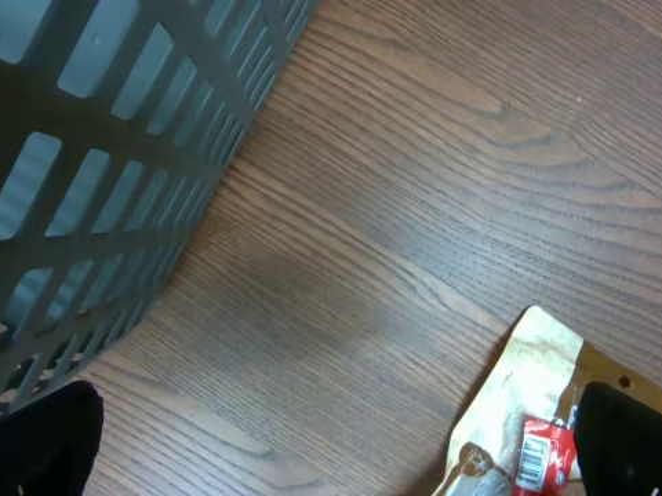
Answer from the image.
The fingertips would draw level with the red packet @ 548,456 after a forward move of 12.5 cm.
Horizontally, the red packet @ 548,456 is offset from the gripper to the right.
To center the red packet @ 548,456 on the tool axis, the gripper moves 13.8 cm to the right and 17.0 cm down.
